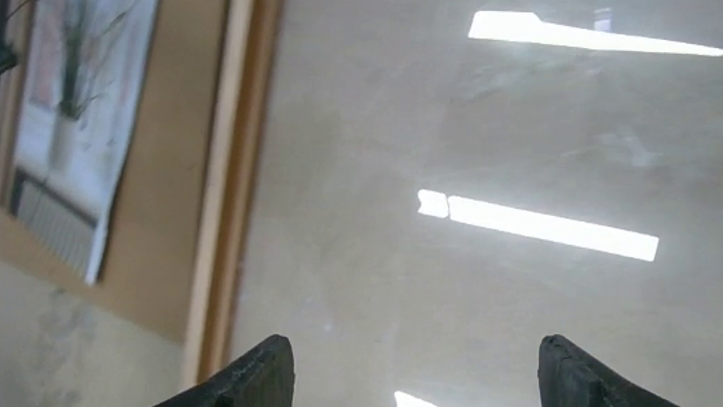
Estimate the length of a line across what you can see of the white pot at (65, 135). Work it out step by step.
Actual span ≈ 4.5 cm
Opposite edges: (57, 171), (67, 117)
Span in the image = √((67 − 57)² + (171 − 117)²) = 55 px
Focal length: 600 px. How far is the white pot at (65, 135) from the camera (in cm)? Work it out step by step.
Depth = focal length × actual span ÷ span in the image = 600 × 4.5 ÷ 55 = 49.1 cm
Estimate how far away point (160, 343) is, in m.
0.419
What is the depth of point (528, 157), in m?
0.261
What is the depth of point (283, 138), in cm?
34.4
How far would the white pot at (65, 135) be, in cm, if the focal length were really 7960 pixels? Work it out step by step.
Depth = focal length × actual span ÷ span in the image = 7960 × 4.5 ÷ 55 = 651.3 cm
